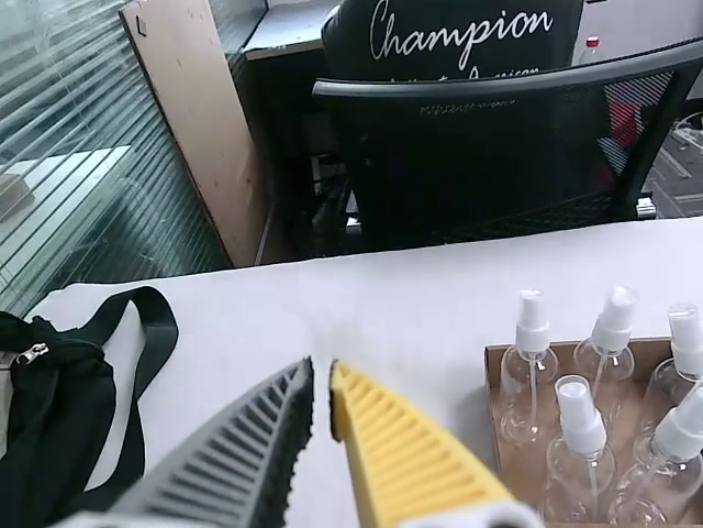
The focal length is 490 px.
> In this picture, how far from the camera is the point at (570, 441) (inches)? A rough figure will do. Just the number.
12
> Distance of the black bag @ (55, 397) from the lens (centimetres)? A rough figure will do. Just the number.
47
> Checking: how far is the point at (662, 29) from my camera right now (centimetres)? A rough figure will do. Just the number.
188
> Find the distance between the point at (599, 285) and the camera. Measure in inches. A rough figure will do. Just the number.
21
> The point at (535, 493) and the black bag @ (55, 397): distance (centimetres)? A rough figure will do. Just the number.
43
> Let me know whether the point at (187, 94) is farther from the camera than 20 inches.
Yes.
